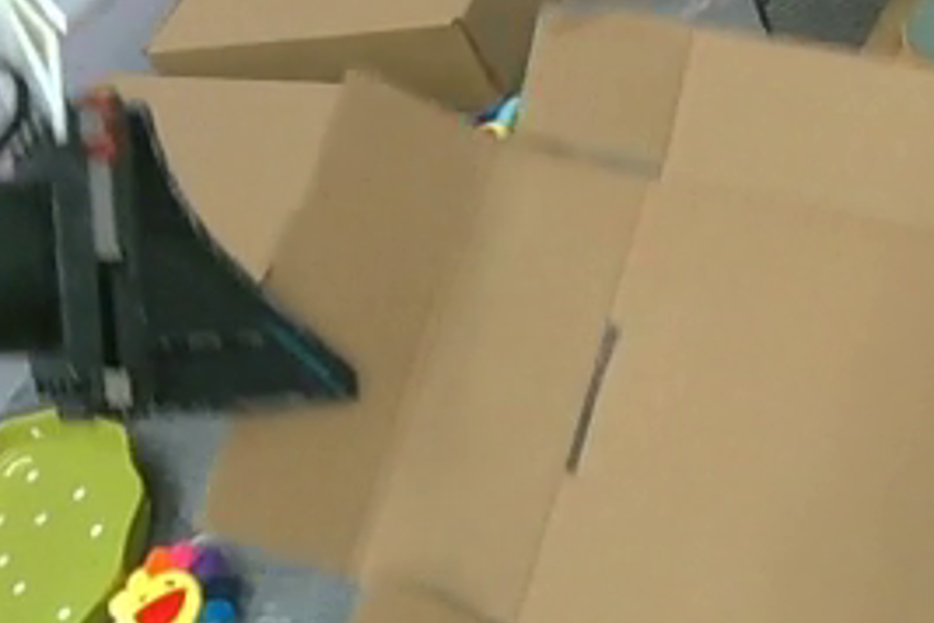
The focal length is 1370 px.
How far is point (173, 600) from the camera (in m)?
0.663
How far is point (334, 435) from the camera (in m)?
0.486
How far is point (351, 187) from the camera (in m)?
0.489
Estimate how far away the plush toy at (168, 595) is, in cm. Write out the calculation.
Real size ≈ 6.2 cm
Edges: (112, 619), (228, 570)
Apparent size = √((228 - 112)² + (619 - 570)²) = 126 px
Depth = focal length · real size / apparent size = 1370 · 6.2 / 126 = 67.4 cm
